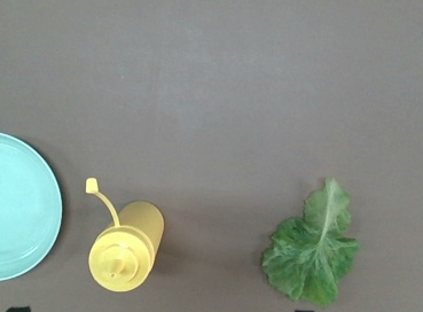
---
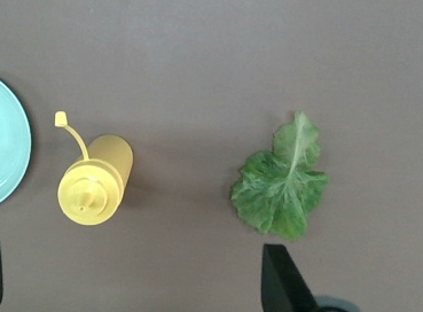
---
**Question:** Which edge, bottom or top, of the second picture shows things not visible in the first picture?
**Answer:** bottom

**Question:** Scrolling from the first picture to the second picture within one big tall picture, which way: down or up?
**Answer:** down

